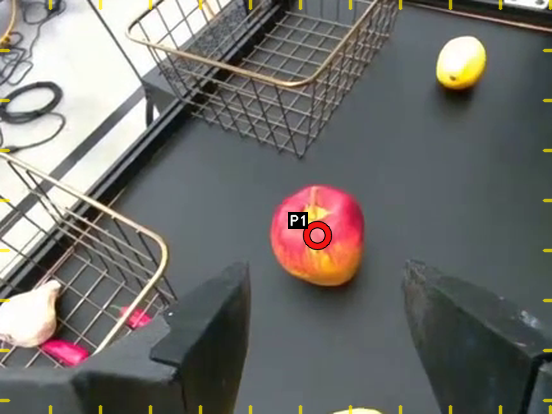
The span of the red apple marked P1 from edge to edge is 7.2 cm.
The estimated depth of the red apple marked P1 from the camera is 30.6 cm.
